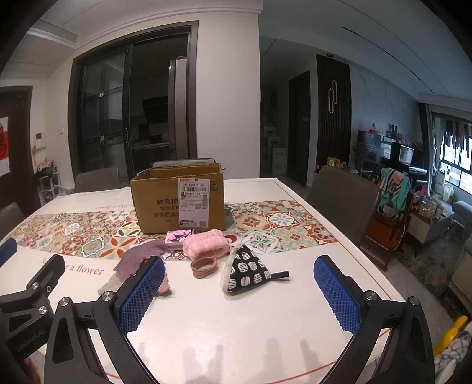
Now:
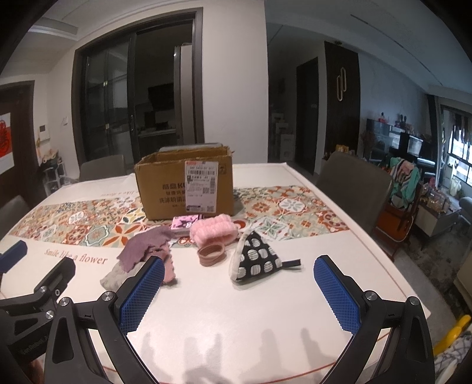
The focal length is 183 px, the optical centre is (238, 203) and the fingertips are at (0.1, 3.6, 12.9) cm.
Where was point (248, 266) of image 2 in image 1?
[238, 278]
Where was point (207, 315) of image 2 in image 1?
[201, 323]
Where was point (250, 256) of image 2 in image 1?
[240, 268]
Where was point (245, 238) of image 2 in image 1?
[235, 251]
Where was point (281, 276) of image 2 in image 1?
[270, 287]
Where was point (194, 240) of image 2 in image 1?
[187, 254]
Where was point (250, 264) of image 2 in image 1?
[240, 276]
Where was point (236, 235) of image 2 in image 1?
[227, 249]
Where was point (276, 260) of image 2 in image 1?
[265, 271]
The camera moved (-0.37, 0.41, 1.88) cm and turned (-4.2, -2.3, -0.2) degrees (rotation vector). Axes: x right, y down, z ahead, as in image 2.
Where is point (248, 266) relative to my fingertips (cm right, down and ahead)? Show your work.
Same point in image 1: (238, 278)
Lens distortion: small
Without the rotation = (238, 278) rotated by (4.2, 2.3, 0.2) degrees = (245, 263)
Disparity in x = 245 - 248 = -3 px, too small to triangulate
Depth by eye: about 26.0 cm
Right of the camera: about 1.4 cm
Down from the camera: about 9.4 cm
From the fingertips = (right, down, depth) - fingertips = (1.4, 9.4, 26.0) - (0.1, 3.6, 12.9) = (1.3, 5.8, 13.1) cm
Would closing now pinch that exact spot? no
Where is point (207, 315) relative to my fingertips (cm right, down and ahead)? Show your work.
Same point in image 1: (201, 323)
Lens distortion: too large to triangulate
Depth by eye: about 21.9 cm
Right of the camera: about -4.4 cm
Down from the camera: about 15.6 cm
From the fingertips = (right, down, depth) - fingertips = (-4.4, 15.6, 21.9) - (0.1, 3.6, 12.9) = (-4.5, 12.0, 9.0) cm
Would closing now pinch that exact spot? no
